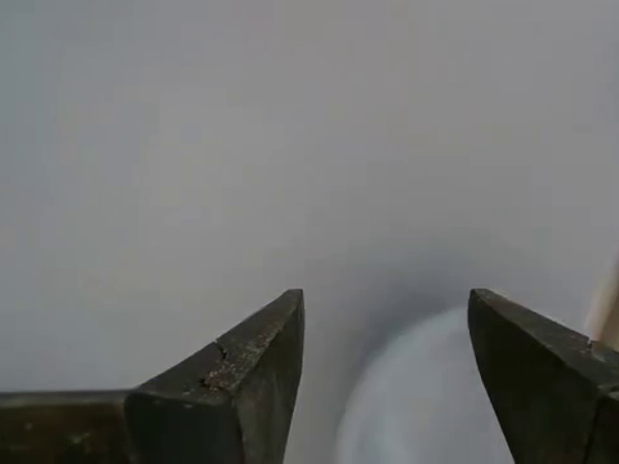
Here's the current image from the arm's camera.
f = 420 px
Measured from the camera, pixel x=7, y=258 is 10.3 inches away.
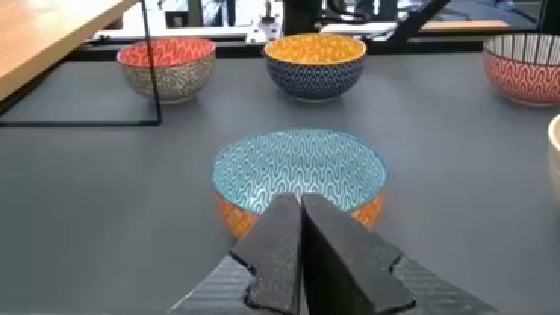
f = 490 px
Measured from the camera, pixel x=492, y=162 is 18.1 inches away.
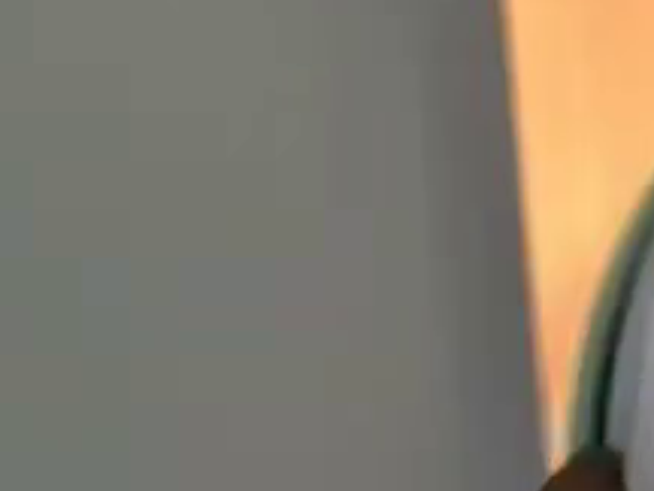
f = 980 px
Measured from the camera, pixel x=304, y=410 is 14.9 inches away.
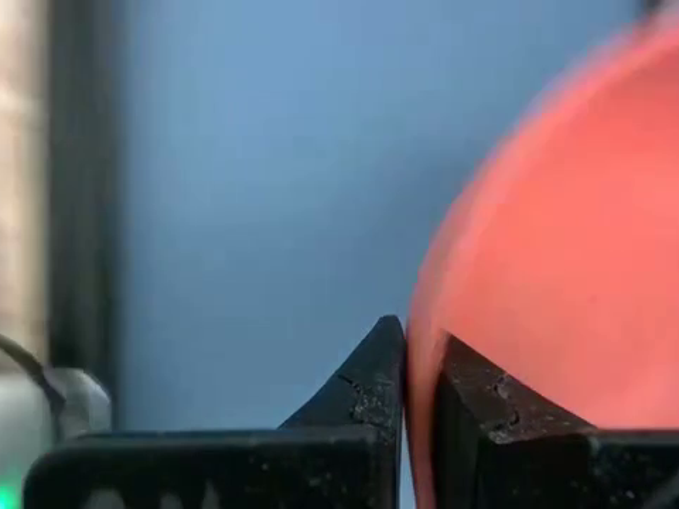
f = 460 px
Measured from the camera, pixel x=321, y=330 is 8.0 inches away.
